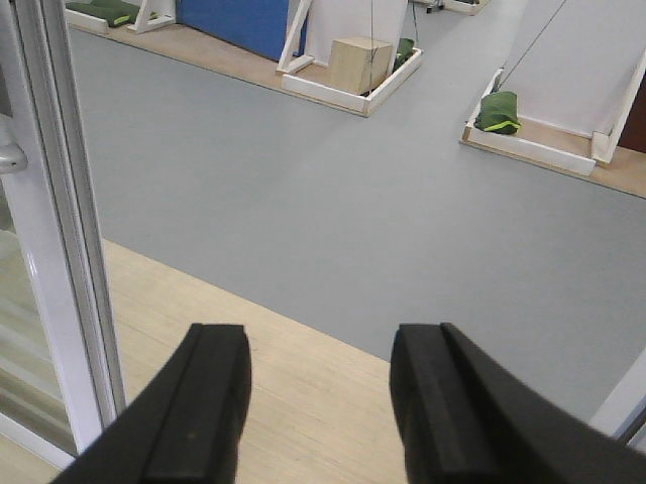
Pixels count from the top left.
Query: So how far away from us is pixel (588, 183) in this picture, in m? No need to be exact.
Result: 2.55
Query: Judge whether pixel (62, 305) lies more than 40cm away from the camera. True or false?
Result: true
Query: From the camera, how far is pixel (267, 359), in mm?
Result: 1372
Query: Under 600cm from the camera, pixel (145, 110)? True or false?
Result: true
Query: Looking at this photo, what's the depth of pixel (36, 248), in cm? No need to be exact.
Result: 61
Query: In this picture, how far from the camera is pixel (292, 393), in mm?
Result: 1277
